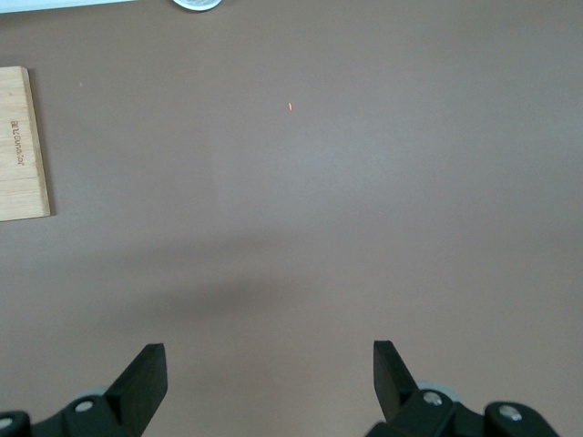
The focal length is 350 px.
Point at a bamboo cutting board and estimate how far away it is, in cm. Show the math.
Location: (23, 186)
Edges: (25, 68), (25, 218)
Size in the image = 218 - 68 = 150 px
True size ≈ 23.5 cm
Depth = focal length × true size / size in the image = 350 × 23.5 / 150 = 54.8 cm
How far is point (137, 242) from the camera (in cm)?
58.2
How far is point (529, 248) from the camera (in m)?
0.60
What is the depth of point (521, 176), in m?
0.59
